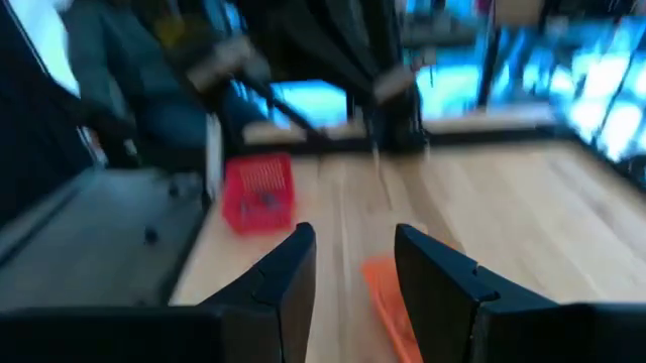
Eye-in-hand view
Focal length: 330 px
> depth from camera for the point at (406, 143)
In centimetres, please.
around 67.3 centimetres
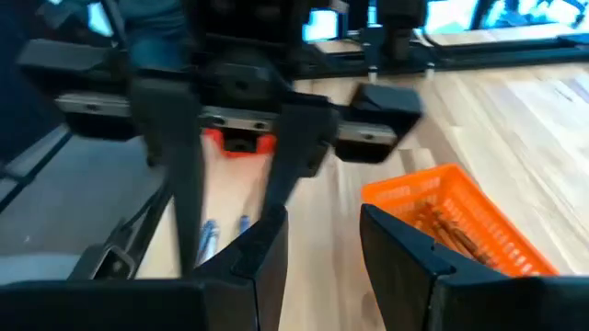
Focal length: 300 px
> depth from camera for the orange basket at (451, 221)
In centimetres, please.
around 32.4 centimetres
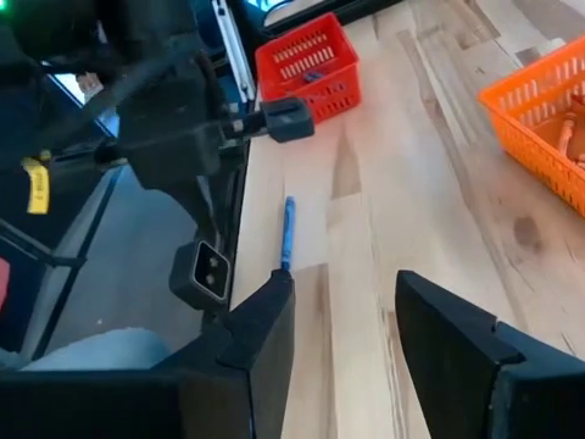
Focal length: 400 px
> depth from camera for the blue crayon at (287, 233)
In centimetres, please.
around 37.6 centimetres
